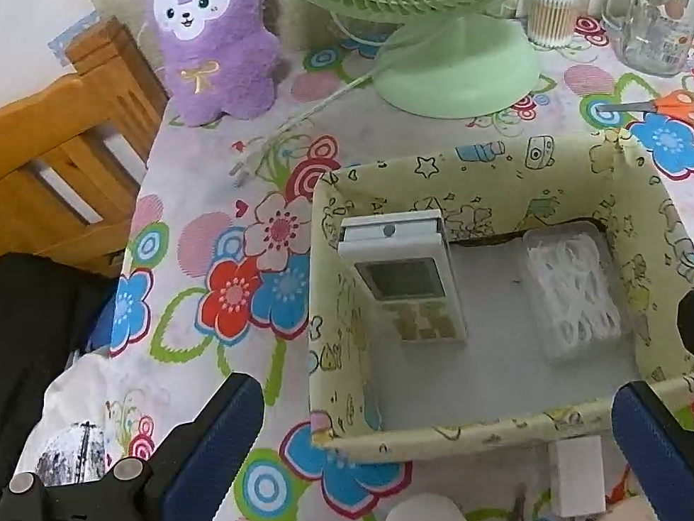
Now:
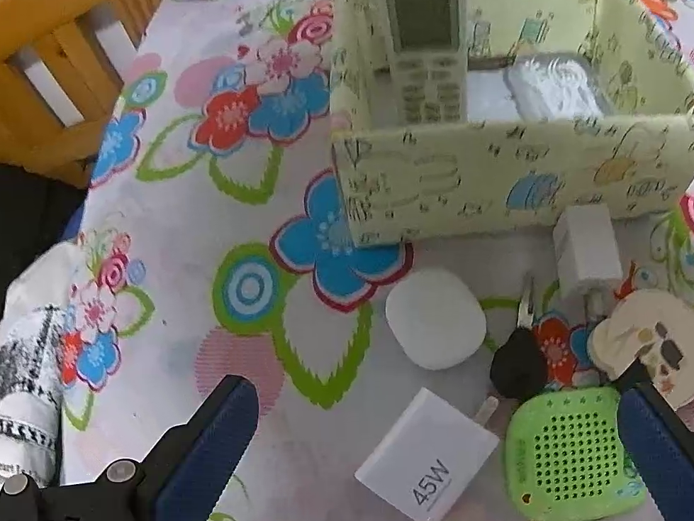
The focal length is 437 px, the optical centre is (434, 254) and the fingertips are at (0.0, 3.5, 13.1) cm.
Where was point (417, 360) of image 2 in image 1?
out of view
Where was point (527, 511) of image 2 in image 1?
out of view
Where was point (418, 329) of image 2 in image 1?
out of view
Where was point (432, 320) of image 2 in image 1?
out of view
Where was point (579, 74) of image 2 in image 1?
[591, 252]
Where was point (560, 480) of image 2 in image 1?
out of view
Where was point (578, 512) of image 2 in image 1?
out of view
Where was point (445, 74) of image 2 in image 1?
[434, 312]
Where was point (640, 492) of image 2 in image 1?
out of view
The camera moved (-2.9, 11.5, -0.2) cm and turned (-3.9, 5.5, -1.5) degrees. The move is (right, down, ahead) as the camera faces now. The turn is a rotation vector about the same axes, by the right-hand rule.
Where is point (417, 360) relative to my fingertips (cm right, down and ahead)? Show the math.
Same point in image 1: out of view, so can't triangulate
Estimated depth ≈ 21.6 cm
Right of the camera = (x − centre x) × depth ÷ focal length = (417 − 434) × 21.6 ÷ 437 = -0.8 cm
Down from the camera = (y − centre y) × depth ÷ focal length = (360 − 254) × 21.6 ÷ 437 = 5.2 cm
From the fingertips = (right, down, depth) − fingertips = (-0.8, 5.2, 21.6) − (0.0, 3.5, 13.1) = (-0.8, 1.7, 8.5) cm
Between the fingers? no
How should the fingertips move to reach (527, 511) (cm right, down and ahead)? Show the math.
Same point in image 1: out of view, so can't triangulate
Estimated depth ≈ 18.9 cm
Right of the camera ≈ 4.6 cm
Down from the camera ≈ 12.9 cm
From the fingertips = (right, down, depth) − fingertips = (4.6, 12.9, 18.9) − (0.0, 3.5, 13.1) = (4.6, 9.4, 5.8) cm
Between the fingers? no
